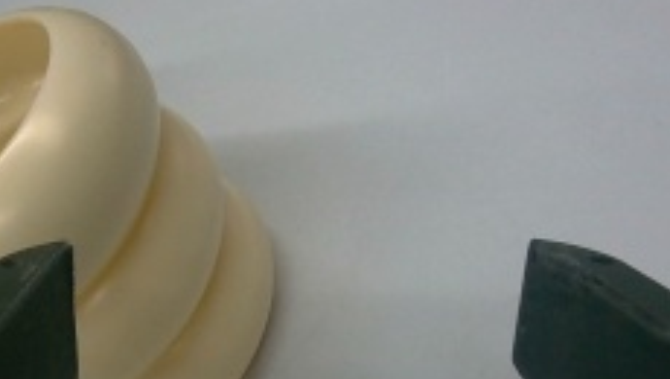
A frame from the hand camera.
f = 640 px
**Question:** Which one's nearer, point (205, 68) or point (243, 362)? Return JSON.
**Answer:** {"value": "point (243, 362)"}

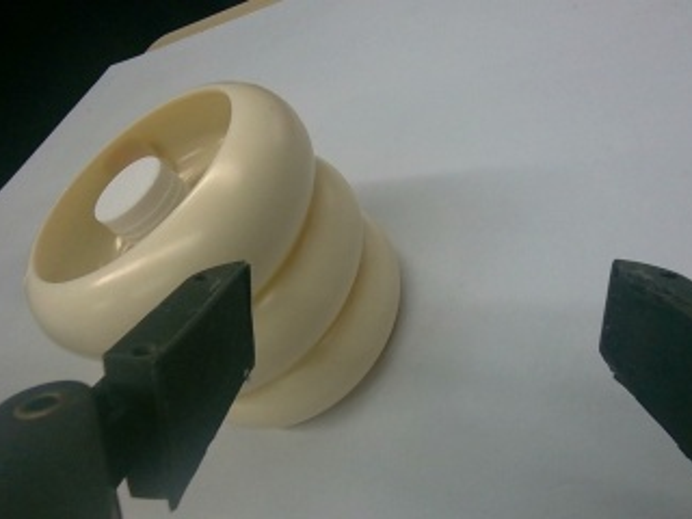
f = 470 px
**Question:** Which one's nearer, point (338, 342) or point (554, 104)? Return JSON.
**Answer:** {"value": "point (338, 342)"}

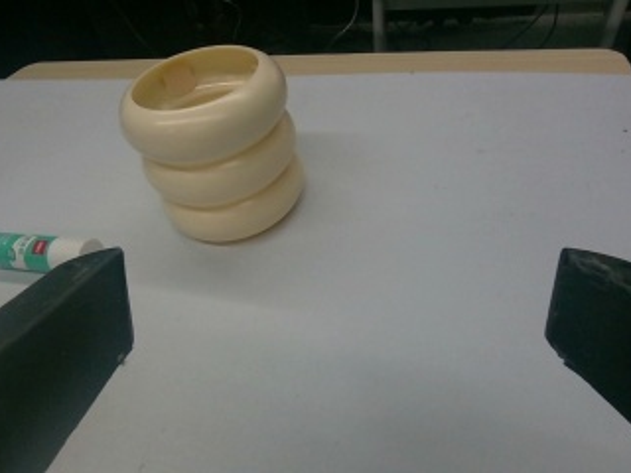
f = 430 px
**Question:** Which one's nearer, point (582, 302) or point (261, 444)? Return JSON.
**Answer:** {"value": "point (582, 302)"}

